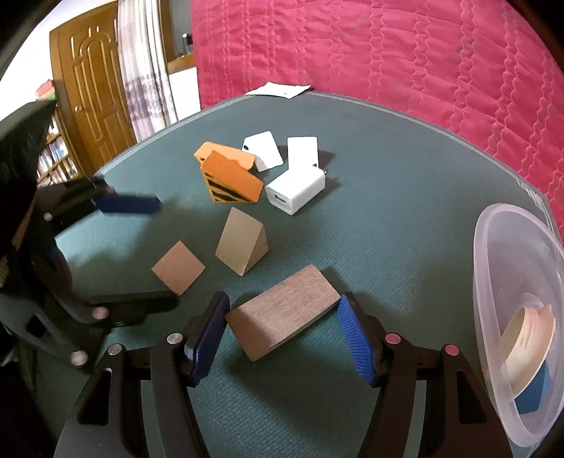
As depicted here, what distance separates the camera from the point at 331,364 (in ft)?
0.33

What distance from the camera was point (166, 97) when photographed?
138.3 cm

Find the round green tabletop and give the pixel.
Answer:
(388,169)

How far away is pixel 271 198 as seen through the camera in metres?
0.18

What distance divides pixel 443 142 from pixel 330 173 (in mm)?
261

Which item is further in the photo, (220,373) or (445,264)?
(445,264)

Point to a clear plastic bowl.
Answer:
[494,282]

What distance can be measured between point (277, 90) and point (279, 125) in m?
0.25

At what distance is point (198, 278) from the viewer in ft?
0.47

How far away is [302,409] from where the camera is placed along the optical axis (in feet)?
0.28

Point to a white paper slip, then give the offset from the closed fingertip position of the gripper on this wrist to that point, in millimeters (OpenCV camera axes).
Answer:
[279,90], offset (-11, -408, 322)

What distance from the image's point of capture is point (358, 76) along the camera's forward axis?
14.59 inches

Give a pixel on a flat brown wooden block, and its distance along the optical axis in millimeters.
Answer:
(282, 314), 98 millimeters

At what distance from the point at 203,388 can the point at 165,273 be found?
0.08m

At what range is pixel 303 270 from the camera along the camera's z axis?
114 mm

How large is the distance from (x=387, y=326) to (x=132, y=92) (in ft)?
7.81

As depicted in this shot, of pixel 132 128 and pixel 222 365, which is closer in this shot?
pixel 222 365

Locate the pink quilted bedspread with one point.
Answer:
[405, 60]

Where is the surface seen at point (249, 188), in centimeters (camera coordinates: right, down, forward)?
(-2.9, -4.4, 18.6)

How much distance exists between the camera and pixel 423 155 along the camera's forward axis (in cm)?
23.8

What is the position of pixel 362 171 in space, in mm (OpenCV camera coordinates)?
(84, -71, 212)

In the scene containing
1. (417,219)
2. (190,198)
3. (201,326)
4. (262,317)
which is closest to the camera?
(201,326)
